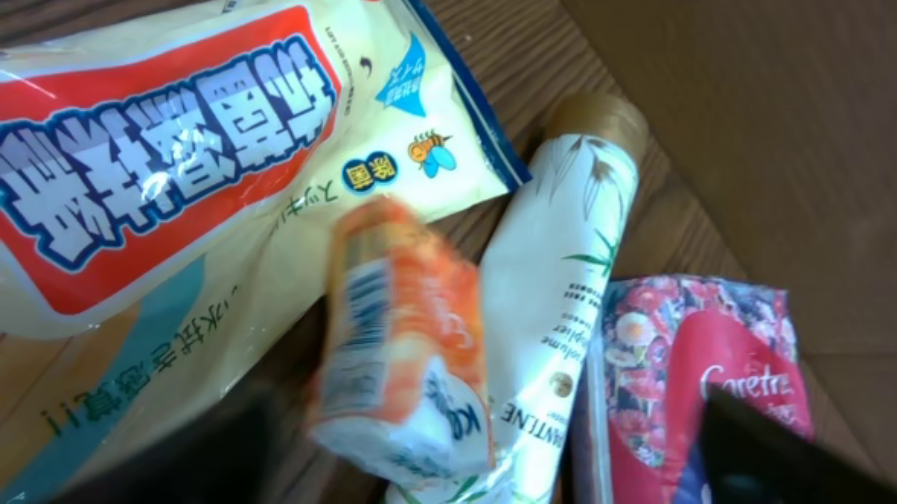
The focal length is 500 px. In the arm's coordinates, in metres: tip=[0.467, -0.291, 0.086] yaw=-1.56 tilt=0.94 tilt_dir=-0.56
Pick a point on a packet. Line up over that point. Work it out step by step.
Packet: at (207, 128)
Spot straight below the gripper: (382, 402)
Gap right in the picture ≈ -0.051 m
Gap up in the picture ≈ 0.059 m
Picture right, in the arm's axes = (cos(yaw), sin(yaw)) = (cos(-1.56), sin(-1.56)) = (0.011, -1.000)
Picture up, in the arm's axes = (-sin(yaw), cos(yaw)) = (1.000, 0.011)
Move = gap right × picture right + gap up × picture up = -0.051 × (0.011, -1.000) + 0.059 × (1.000, 0.011) = (0.058, 0.052) m
Goal = tip + move = (0.467, -0.291) + (0.058, 0.052) = (0.525, -0.239) m
Distance to move = √(0.058² + 0.052²) = 0.078 m
Already lined up (within 0.02 m)? 0.078 ≥ 0.02, so no
